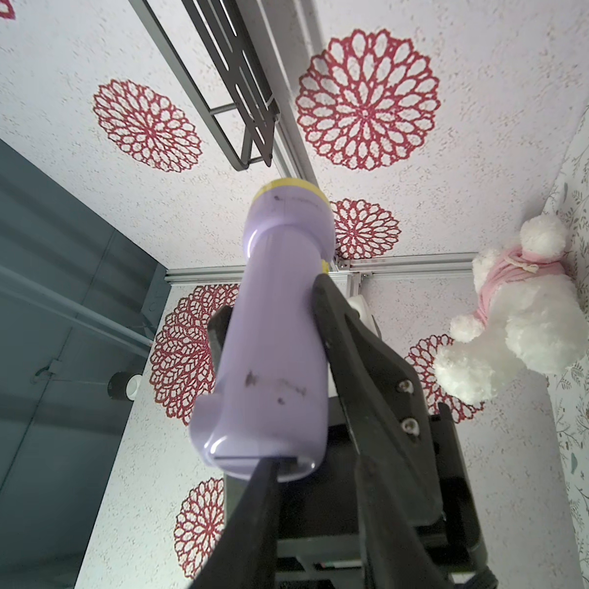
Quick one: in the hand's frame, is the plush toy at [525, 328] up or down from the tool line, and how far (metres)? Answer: Down: 0.102 m
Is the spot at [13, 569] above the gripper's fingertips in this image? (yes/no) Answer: No
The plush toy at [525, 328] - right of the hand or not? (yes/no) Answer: Yes
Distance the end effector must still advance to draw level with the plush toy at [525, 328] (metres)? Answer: ~0.233 m
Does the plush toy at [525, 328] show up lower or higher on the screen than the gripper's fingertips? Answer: Higher
